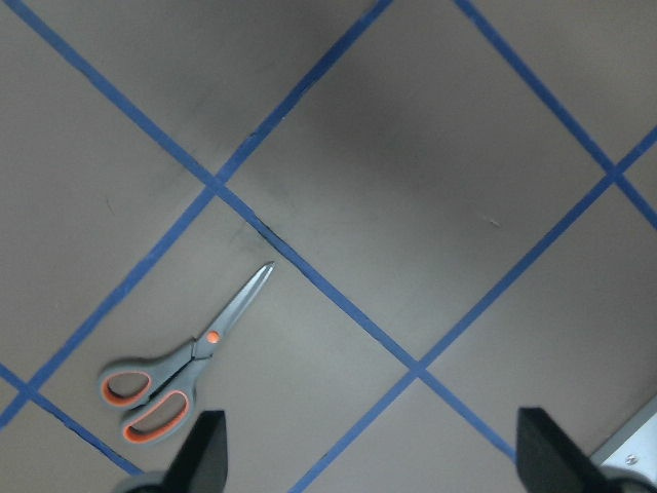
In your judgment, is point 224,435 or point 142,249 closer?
point 224,435

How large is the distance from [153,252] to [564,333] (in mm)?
367

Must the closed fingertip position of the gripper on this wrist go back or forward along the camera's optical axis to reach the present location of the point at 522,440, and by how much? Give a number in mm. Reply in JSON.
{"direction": "back", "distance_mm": 19}

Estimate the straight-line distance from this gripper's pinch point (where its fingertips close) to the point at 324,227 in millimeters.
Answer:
249

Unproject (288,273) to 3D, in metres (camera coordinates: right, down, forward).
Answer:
(-0.037, 0.024, 0.403)

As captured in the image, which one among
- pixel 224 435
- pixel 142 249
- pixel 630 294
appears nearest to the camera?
pixel 224 435

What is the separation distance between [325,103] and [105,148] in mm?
178

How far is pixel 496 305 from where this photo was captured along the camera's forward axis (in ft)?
1.380

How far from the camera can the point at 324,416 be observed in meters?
0.429

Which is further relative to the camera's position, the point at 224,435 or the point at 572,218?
the point at 572,218

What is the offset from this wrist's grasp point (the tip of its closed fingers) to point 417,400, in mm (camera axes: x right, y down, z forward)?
(65, 82, 271)

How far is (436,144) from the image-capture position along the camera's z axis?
0.391m

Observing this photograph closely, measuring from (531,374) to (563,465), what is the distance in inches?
13.69

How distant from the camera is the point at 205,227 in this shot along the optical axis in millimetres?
391

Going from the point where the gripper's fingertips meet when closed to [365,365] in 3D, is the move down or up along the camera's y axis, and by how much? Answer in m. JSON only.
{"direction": "down", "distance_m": 0.048}

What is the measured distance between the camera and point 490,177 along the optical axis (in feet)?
1.310

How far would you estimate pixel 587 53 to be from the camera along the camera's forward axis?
38.6 centimetres

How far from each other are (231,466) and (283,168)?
27.2cm

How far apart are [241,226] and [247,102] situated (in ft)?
0.326

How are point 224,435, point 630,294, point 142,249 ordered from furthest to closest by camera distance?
point 630,294 > point 142,249 > point 224,435

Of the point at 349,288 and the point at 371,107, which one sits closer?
the point at 371,107

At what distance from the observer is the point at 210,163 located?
1.255 feet

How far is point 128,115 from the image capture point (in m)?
0.372

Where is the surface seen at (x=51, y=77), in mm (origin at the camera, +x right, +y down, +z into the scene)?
(-216, -129, 363)

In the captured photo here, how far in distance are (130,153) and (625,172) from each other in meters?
0.412

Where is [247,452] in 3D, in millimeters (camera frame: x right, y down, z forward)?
(-77, 187, 430)

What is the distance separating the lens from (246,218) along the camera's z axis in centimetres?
39.2
